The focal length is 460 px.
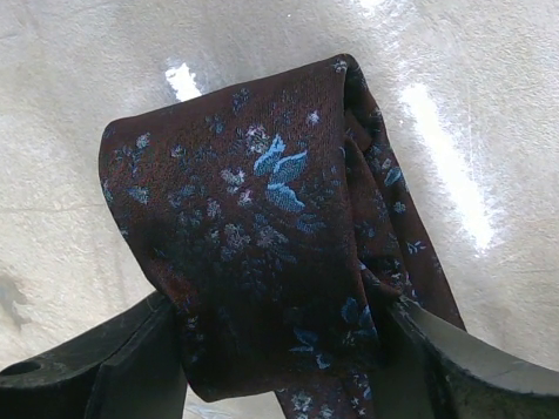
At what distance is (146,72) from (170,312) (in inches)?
3.16

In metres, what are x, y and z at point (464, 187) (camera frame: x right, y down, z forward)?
(0.057, -0.007, 0.142)

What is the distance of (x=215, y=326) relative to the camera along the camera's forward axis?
113mm

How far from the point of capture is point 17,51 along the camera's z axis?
0.15 metres

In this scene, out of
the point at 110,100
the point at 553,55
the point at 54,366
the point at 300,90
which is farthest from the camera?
the point at 110,100

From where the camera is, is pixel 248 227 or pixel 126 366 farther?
pixel 248 227

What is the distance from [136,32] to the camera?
0.15 metres

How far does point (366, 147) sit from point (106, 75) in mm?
87

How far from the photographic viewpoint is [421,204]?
145 mm

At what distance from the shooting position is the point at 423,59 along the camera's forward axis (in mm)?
137

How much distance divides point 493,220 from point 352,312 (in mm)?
66

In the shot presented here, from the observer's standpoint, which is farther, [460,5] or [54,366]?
[460,5]

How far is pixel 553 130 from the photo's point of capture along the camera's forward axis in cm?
13.6

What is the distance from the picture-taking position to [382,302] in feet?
0.38

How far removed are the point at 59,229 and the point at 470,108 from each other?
144mm

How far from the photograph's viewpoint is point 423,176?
14.4cm

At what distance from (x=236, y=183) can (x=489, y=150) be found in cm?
8.3

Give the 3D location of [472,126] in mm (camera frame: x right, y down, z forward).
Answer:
(58, -25, 139)

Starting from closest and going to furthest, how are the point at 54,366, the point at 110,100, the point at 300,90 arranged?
the point at 54,366
the point at 300,90
the point at 110,100

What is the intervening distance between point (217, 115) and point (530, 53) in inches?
3.66

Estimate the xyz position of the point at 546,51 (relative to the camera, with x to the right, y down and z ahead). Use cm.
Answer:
(7.6, -4.5, 13.2)

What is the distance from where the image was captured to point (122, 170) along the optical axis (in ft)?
0.36

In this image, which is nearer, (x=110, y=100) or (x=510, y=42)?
(x=510, y=42)
